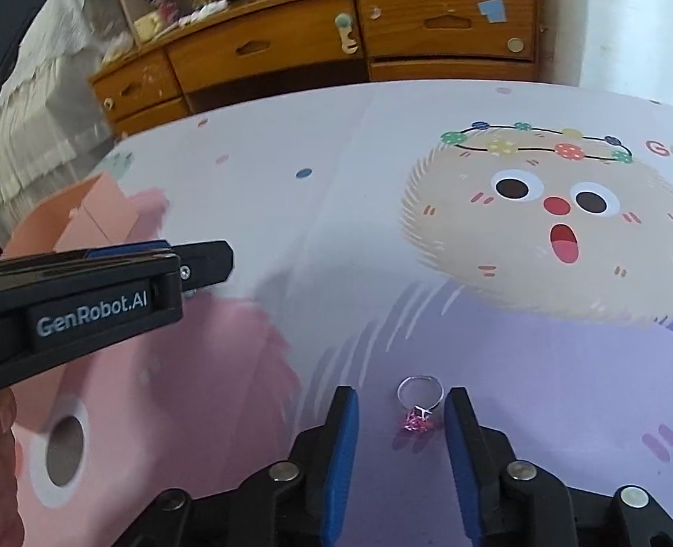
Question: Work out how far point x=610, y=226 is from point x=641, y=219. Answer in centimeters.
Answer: 2.2 centimeters.

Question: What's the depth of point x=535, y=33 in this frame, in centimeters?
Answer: 54.1 centimeters.

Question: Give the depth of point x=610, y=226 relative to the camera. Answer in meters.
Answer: 0.141 meters.

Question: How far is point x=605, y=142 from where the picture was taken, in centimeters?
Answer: 18.5 centimeters.

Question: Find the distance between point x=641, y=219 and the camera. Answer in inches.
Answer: 5.5 inches.

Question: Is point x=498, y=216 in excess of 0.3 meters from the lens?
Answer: No.

